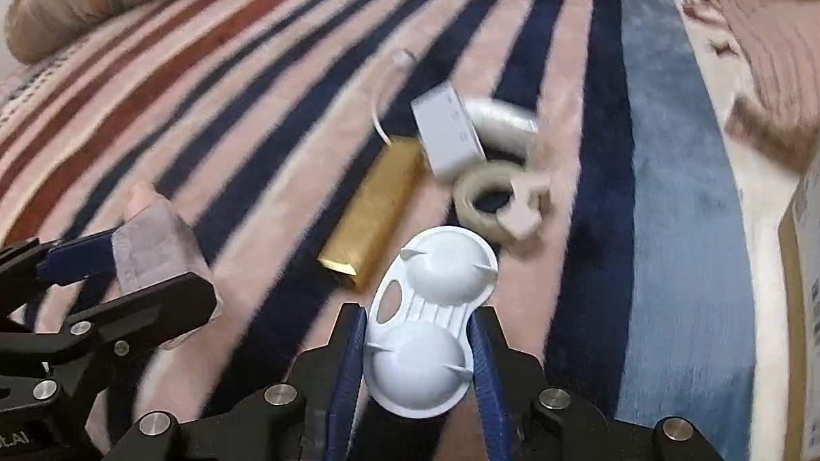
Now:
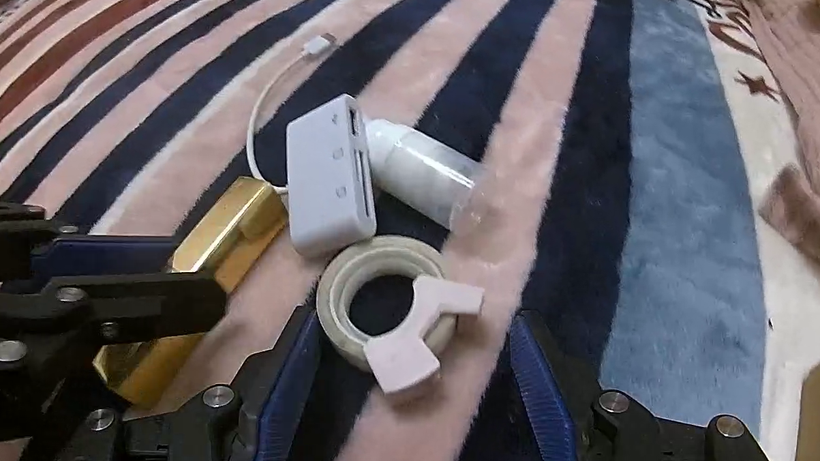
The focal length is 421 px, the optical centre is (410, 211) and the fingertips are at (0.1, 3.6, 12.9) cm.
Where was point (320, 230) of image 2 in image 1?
[454, 161]
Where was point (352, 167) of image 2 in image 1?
[466, 122]
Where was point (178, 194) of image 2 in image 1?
[334, 161]
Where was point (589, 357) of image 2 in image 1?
[625, 214]
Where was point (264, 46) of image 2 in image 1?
[356, 63]
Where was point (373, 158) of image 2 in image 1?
[474, 120]
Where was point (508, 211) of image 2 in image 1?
[558, 144]
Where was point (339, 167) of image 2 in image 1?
[458, 123]
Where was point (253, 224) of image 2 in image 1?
[408, 164]
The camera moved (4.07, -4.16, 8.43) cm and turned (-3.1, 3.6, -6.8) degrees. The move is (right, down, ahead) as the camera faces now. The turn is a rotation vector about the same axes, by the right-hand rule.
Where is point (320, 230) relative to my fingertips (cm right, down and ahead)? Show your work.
Match in image 1: (454, 161)
Lens distortion: small
With the camera's turn undone = (454, 161) rotated by (3.1, -3.6, 6.8) degrees = (435, 142)
Shift in x = 435 - 320 = 115 px
Pixels from centre = 435 - 410 = 25 px
Depth = (focal length * move right - pixels from centre * move ahead) / shift = (421 * 4.07 - 25 * 8.43) / 115 = (1713.47 - 210.75) / 115 = 1502.72 / 115 = 13.1 cm
Right of the camera = (x - centre x) * depth / focal length = (320 - 410) * 13.1 / 421 = -2.8 cm
Down from the camera = (y - centre y) * depth / focal length = (230 - 211) * 13.1 / 421 = 0.6 cm
From the fingertips = (right, down, depth) - fingertips = (-2.8, 0.6, 13.1) - (0.1, 3.6, 12.9) = (-2.9, -3.0, 0.2) cm
Between the fingers? no
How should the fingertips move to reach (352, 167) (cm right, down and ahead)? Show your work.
Match in image 1: (466, 122)
Lens distortion: small
With the camera's turn undone = (466, 122) rotated by (3.1, -3.6, 6.8) degrees = (451, 104)
Shift in x = 451 - 352 = 99 px
Pixels from centre = 451 - 410 = 41 px
Depth = (focal length * move right - pixels from centre * move ahead) / shift = (421 * 4.07 - 41 * 8.43) / 99 = (1713.47 - 345.63) / 99 = 1367.84 / 99 = 13.8 cm
Right of the camera = (x - centre x) * depth / focal length = (352 - 410) * 13.8 / 421 = -1.9 cm
Down from the camera = (y - centre y) * depth / focal length = (167 - 211) * 13.8 / 421 = -1.4 cm
From the fingertips = (right, down, depth) - fingertips = (-1.9, -1.4, 13.8) - (0.1, 3.6, 12.9) = (-2.0, -5.0, 0.9) cm
Between the fingers? no
